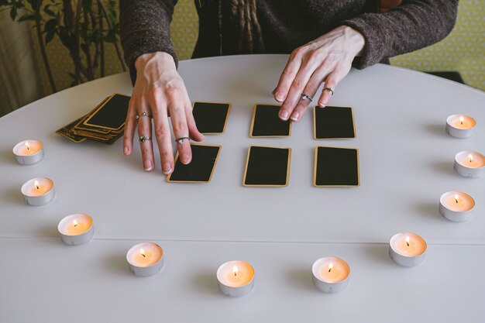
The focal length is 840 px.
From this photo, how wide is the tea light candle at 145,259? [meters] The tea light candle at 145,259: about 0.037 m.
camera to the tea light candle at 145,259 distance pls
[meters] Roughly 0.880 m from the viewpoint.
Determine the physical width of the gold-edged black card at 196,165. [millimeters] About 52 mm.
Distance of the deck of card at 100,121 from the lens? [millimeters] Roughly 1092 mm.
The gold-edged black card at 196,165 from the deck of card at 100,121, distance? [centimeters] About 16.1 cm.
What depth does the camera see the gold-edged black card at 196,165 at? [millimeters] Close to 1014 mm.
